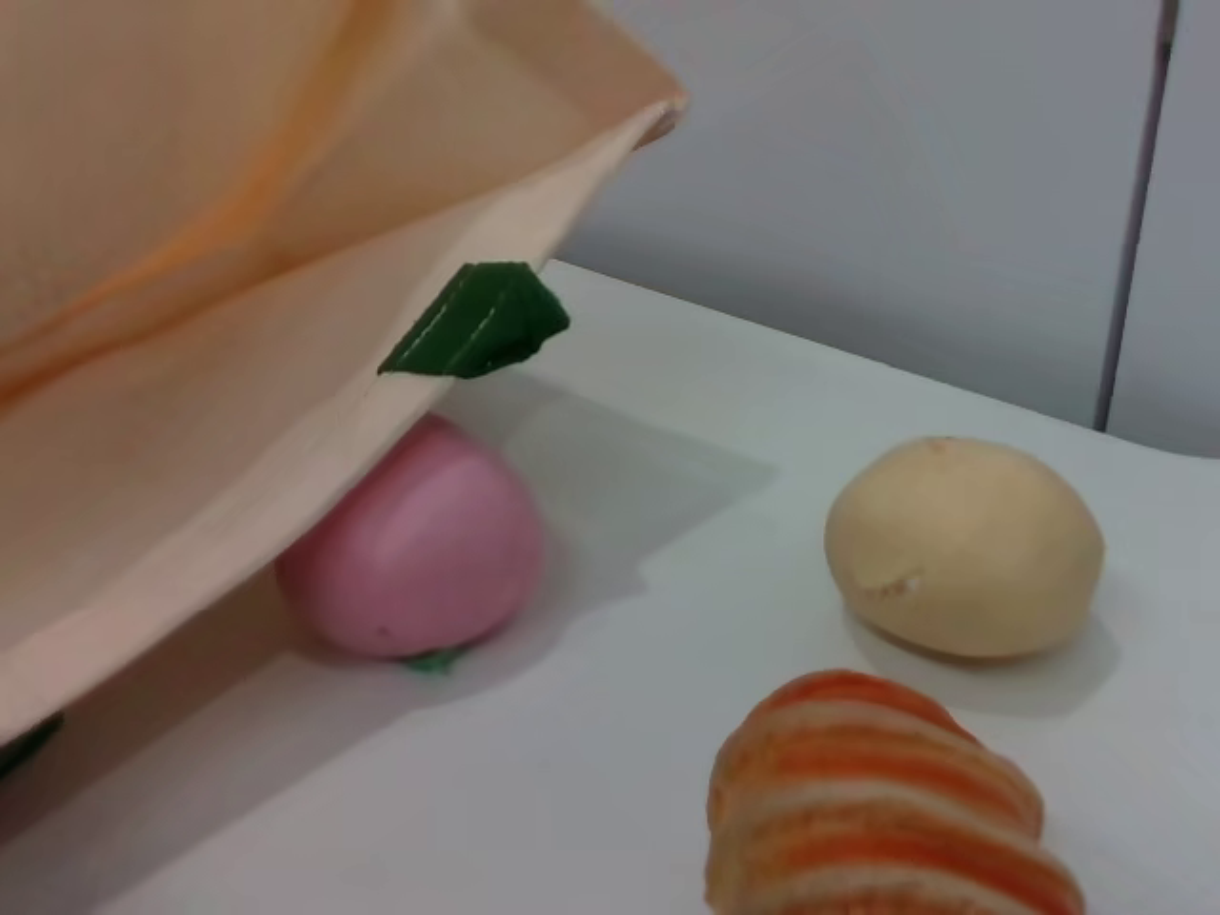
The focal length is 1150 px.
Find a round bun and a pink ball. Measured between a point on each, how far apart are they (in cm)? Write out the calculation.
Round bun: at (963, 544), depth ≈ 26.2 cm
Pink ball: at (410, 540), depth ≈ 26.7 cm
Offset in the image plane ≈ 12.6 cm
Depth offset = 26.7 − 26.2 = 0.5 cm
Straight-line distance = √(offset in the image plane² + depth offset²) = √(12.6² + 0.5²) = 12.6 cm
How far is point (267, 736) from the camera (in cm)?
28.2
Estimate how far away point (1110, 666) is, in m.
0.290
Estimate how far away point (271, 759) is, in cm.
27.6
